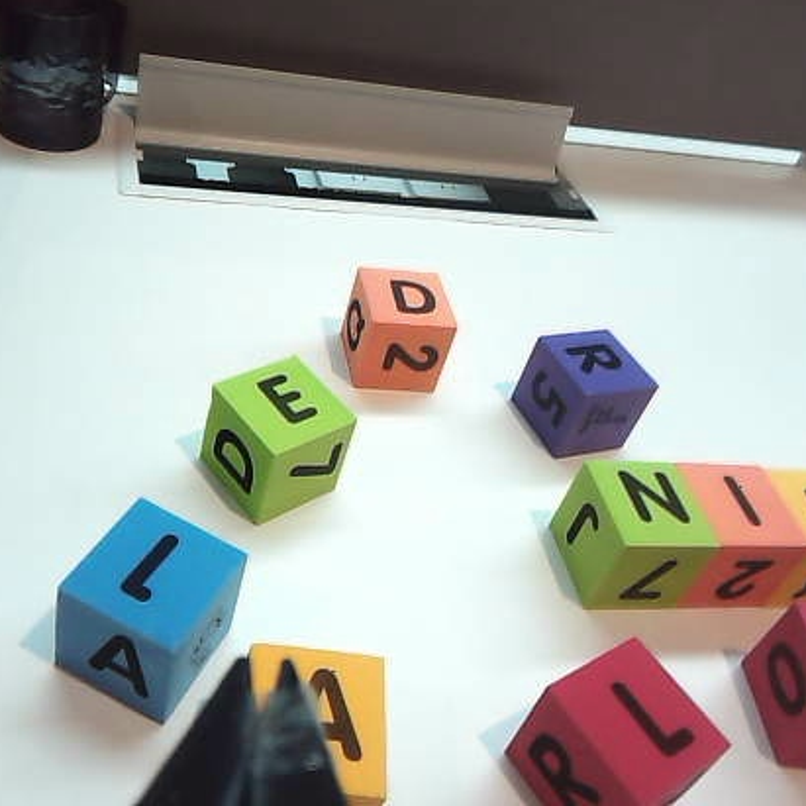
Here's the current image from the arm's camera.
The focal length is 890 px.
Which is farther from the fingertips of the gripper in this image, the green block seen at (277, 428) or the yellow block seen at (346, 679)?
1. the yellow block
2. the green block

2. the green block

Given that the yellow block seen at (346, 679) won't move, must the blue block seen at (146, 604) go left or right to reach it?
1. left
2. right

2. right

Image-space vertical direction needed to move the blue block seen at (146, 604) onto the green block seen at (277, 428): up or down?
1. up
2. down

1. up

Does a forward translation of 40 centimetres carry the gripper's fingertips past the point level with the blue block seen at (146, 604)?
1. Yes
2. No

1. Yes

